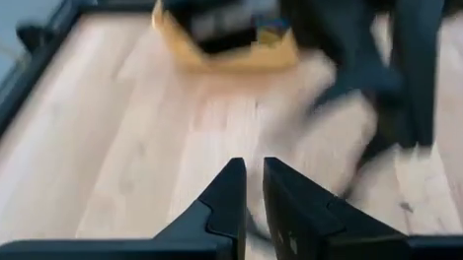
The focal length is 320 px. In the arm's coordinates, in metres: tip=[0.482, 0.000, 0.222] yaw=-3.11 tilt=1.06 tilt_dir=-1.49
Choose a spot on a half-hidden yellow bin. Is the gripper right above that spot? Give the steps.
Half-hidden yellow bin: at (270, 55)
Going straight down, the gripper lands: below the image
Gap right in the image: about 0.036 m
Gap up in the image: about 0.266 m
Image right, in the arm's axes = (cos(yaw), sin(yaw)) = (cos(-3.11), sin(-3.11)) = (-1.000, -0.032)
Image up, in the arm's axes = (-sin(yaw), cos(yaw)) = (0.032, -1.000)
Move = gap right * image right + gap up * image up = 0.036 * (-1.000, -0.032) + 0.266 * (0.032, -1.000) = (-0.027, -0.267) m
New position = tip + move = (0.482, 0.000) + (-0.027, -0.267) = (0.455, -0.267) m
Length of the move = sqrt((-0.027)^2 + (-0.267)^2) = 0.268 m
Lined up (within 0.02 m)? 0.268 >= 0.02, so no
